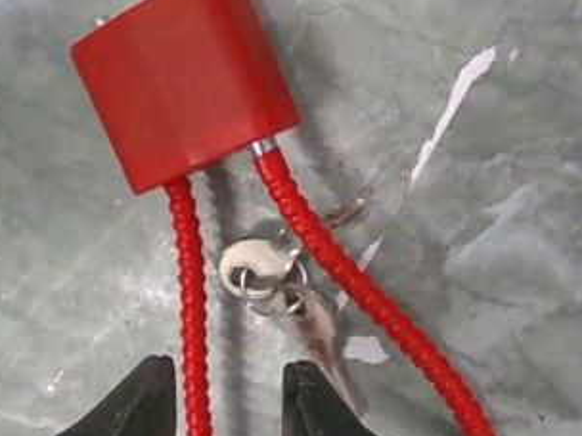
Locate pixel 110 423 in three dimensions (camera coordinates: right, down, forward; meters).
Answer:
(-0.024, 0.027, 0.106)

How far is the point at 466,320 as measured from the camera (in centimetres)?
16.2

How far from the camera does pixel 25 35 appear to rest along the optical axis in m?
0.17

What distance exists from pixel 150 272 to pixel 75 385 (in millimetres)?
36

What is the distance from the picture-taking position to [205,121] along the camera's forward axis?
147mm

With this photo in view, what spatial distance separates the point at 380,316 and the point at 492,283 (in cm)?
2.3

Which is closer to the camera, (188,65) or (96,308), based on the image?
(188,65)

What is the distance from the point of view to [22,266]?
0.616 feet

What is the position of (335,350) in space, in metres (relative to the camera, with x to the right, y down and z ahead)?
(0.009, 0.028, 0.171)

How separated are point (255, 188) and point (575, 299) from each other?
65mm

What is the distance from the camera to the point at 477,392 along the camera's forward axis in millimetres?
165

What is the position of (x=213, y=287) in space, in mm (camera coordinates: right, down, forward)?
(-17, 15, 176)

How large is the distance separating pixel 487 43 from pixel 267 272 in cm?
6.0

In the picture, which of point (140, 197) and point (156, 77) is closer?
point (156, 77)

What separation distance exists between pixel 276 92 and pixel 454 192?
39 millimetres

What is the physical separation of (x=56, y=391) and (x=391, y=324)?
0.283ft

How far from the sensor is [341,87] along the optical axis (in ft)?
0.52

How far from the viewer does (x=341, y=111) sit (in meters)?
0.16

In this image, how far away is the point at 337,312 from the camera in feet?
0.55

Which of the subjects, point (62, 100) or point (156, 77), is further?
point (62, 100)

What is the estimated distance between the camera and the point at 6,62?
0.18 meters
